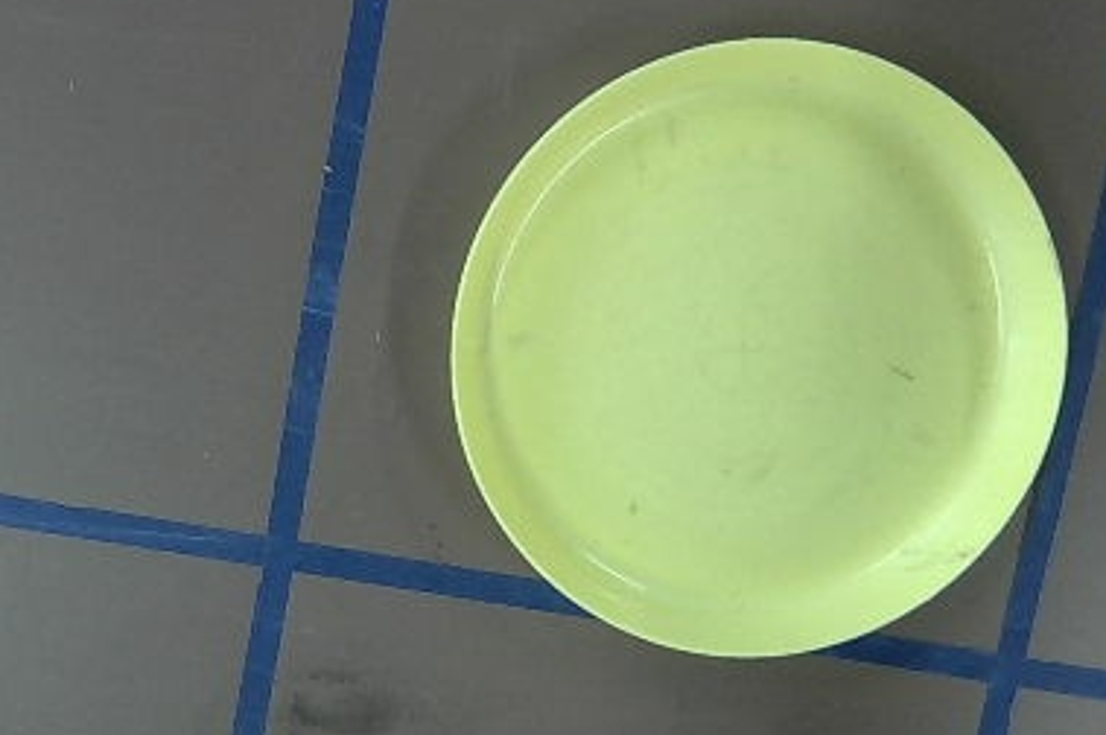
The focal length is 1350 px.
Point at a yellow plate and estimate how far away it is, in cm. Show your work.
Pixel: (757, 345)
Edge pixels: (758, 42), (758, 654)
Span in pixels = 654 - 42 = 612 px
Actual span ≈ 18.6 cm
Distance = focal length · actual span / span in pixels = 1350 · 18.6 / 612 = 41.0 cm
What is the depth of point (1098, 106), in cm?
41.4
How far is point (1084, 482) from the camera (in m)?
0.430
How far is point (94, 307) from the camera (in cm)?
41.2
